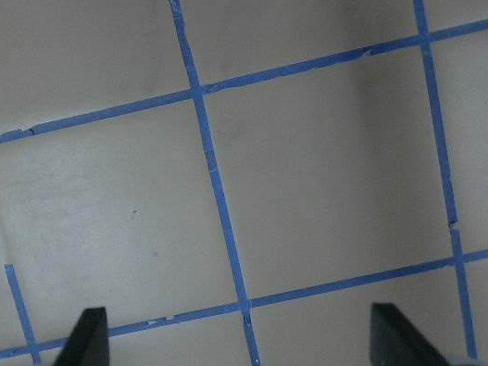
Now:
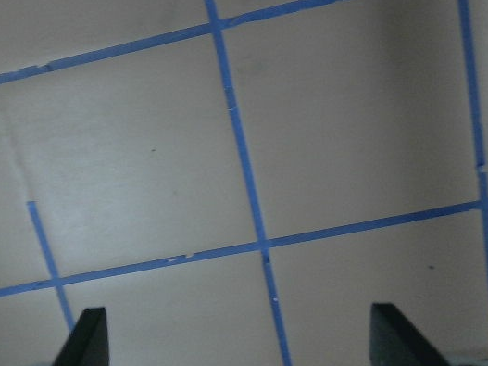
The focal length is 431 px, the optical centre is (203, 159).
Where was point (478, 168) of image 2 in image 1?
[450, 225]
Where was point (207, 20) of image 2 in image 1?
[188, 87]
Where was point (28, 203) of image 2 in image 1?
[6, 266]
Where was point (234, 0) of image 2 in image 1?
[214, 68]
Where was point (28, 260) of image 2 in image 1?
[4, 326]
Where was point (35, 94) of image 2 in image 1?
[17, 156]
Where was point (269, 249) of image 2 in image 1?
[250, 310]
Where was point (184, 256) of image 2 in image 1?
[165, 318]
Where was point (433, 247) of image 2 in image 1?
[413, 305]
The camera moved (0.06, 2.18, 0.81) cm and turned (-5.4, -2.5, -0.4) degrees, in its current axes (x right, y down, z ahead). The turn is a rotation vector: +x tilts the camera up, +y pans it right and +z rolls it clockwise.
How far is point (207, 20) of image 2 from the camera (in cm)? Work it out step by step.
In image 1: (188, 87)
Lens distortion: small
Corrected for the turn = (188, 87) rotated by (5.4, 2.5, 0.4) degrees = (207, 44)
Parallax in y = 44 − 20 = 24 px
Pixels from centre = 44 − 159 = -115 px
Depth = (focal length × move down − pixels from centre × move ahead) / parallax = (431 × 2.18 − (-115) × 0.81) / 24 = (939.58 − (-93.15)) / 24 = 1032.73 / 24 = 43.0 cm
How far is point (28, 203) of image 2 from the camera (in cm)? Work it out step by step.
In image 1: (6, 266)
Lens distortion: small
Corrected for the turn = (6, 266) rotated by (5.4, 2.5, 0.4) degrees = (31, 221)
Parallax in y = 221 − 203 = 18 px
Pixels from centre = 221 − 159 = 62 px
Depth = (focal length × move down − pixels from centre × move ahead) / parallax = (431 × 2.18 − 62 × 0.81) / 18 = (939.58 − 50.22) / 18 = 889.36 / 18 = 49.4 cm
